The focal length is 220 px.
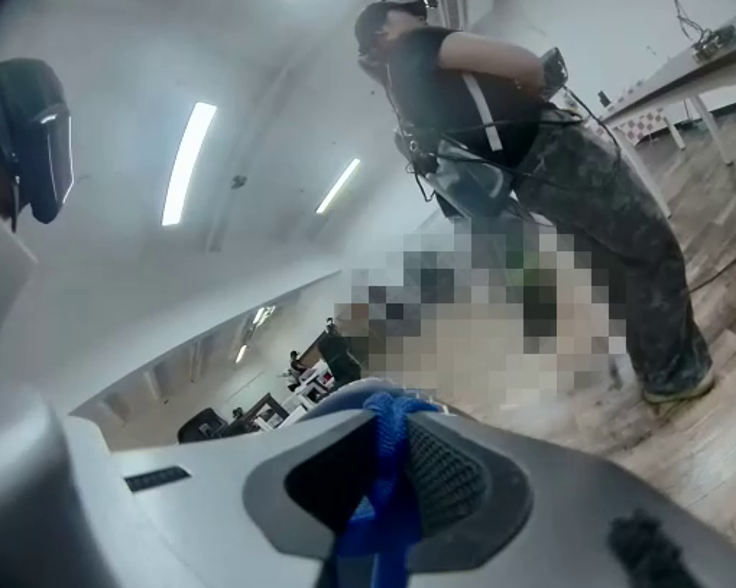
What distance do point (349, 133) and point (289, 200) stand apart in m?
1.66

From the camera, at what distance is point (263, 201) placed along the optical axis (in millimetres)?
3560

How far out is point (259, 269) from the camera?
395.1 cm

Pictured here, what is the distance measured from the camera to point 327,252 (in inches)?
228.22

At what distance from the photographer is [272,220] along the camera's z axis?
409.2cm

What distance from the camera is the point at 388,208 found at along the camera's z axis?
4.92 meters

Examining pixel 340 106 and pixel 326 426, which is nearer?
pixel 326 426

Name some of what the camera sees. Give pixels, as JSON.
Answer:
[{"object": "cloth", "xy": [381, 509]}]

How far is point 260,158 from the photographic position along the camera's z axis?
284.0 centimetres

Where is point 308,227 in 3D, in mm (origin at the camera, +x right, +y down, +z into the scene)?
(-1440, -1597, 5103)

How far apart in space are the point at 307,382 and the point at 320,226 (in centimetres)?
383.5

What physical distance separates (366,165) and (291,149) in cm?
203.2

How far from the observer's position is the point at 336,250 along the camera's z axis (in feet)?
18.92

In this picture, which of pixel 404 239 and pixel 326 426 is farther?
pixel 404 239

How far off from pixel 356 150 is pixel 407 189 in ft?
4.58

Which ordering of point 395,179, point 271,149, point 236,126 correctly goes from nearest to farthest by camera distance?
point 236,126 < point 271,149 < point 395,179

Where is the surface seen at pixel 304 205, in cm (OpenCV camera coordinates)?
(-136.5, -185.9, 440.4)

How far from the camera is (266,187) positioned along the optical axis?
3358 millimetres
